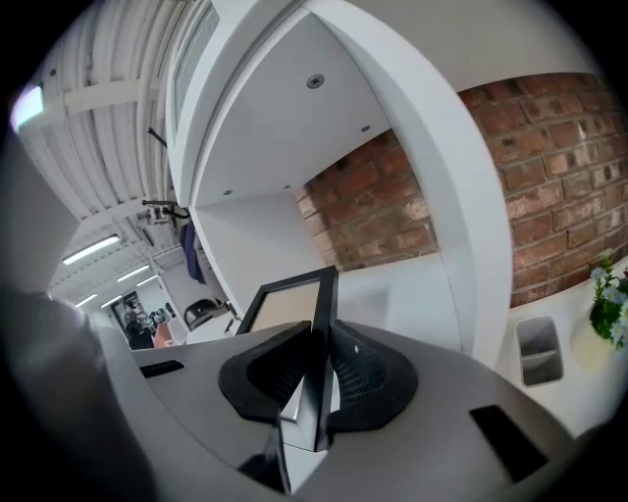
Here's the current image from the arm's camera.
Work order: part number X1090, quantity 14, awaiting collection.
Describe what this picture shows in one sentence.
A fisheye view from a gripper shows a dark-framed object between its black fingers, with a white cabinet-like structure, a brick-patterned wall, a plant with flowers and a room with strip lights behind it.
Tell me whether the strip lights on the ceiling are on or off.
On
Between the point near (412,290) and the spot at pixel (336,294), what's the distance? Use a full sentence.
The distance separating the point near (412,290) and the spot at pixel (336,294) is roughly 12.0 cm.
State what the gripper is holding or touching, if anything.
A dark-framed rectangular object
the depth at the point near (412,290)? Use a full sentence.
The z-distance from the camera to the point near (412,290) is 17.9 cm.
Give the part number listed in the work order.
X1090
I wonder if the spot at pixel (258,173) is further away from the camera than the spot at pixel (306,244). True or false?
false
